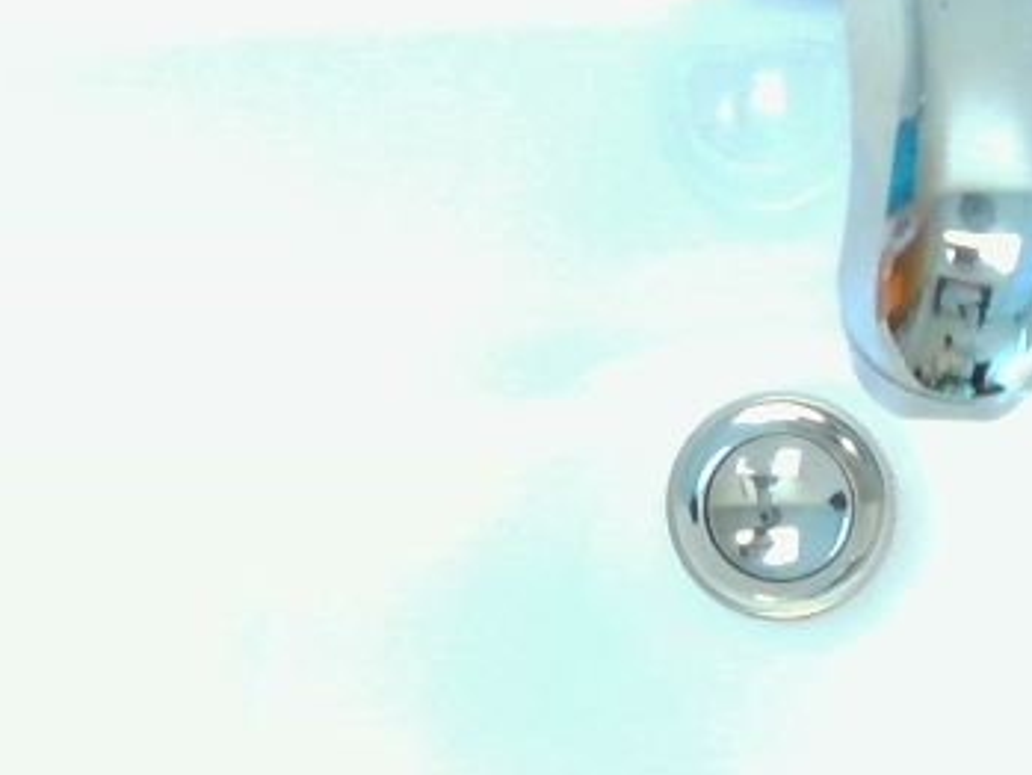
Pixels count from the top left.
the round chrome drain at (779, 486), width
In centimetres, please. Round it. The breadth of the round chrome drain at (779, 486) is about 6 cm.
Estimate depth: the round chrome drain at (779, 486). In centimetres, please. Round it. The depth of the round chrome drain at (779, 486) is 50 cm.
